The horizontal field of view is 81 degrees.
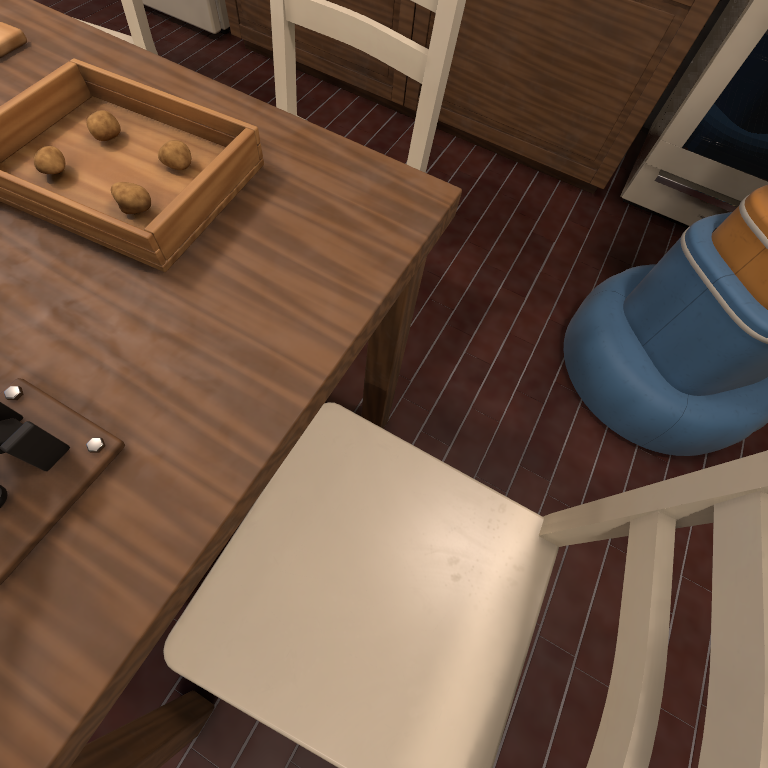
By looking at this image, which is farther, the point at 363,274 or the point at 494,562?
the point at 494,562

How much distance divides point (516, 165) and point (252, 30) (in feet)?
4.074

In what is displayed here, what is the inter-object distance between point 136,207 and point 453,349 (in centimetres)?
101.2

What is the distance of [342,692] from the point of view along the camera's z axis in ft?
1.874

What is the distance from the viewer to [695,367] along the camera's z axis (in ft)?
3.454

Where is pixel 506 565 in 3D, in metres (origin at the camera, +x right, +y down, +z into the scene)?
(0.180, 0.267, 0.658)

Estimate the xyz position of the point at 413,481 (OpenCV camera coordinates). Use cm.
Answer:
(4.6, 15.4, 70.4)

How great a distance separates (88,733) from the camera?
0.321m

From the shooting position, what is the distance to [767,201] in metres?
0.885

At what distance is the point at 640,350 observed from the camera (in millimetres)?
1174

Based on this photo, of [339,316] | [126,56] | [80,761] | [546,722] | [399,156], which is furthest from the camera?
[399,156]

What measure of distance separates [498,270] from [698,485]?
121.4 cm

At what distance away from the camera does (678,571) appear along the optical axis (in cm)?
111.9

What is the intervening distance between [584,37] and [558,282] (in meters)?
0.721

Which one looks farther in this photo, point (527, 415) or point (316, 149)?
point (527, 415)

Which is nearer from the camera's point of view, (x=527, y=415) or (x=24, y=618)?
(x=24, y=618)

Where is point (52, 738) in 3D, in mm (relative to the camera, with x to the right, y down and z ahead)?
(-218, 233, 294)

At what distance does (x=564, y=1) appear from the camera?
4.291 feet

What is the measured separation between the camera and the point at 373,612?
616 mm

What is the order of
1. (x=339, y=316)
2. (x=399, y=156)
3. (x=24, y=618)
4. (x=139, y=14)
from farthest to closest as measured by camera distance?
(x=399, y=156) > (x=139, y=14) > (x=339, y=316) > (x=24, y=618)

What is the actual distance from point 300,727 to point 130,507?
1.271 ft

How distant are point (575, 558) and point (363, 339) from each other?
935mm

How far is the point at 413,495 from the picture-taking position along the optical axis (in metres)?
0.694
